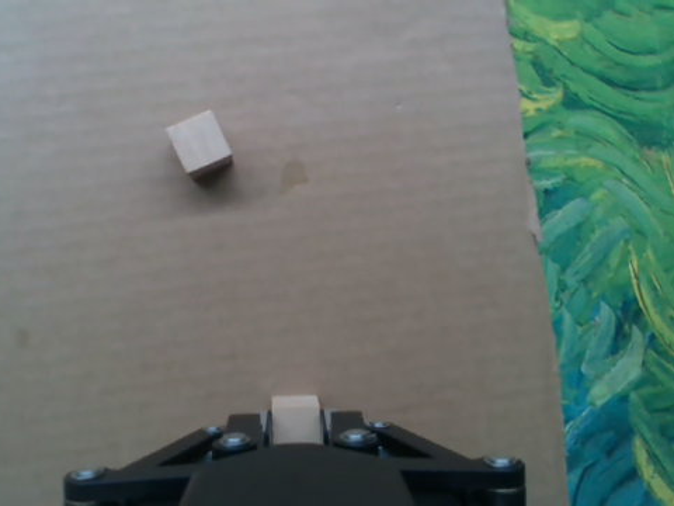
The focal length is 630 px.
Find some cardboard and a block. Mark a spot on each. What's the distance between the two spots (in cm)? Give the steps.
Cardboard: pixel (103, 300), depth ≈ 26.5 cm
Block: pixel (197, 135), depth ≈ 24.9 cm
Offset across the image ≈ 7.8 cm
Depth offset = 26.5 - 24.9 = 1.6 cm
Straight-line distance = √(offset across the image² + depth offset²) = √(7.8² + 1.6²) = 8.0 cm
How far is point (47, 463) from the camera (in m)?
0.262
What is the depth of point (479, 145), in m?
0.279
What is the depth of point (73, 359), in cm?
26.4
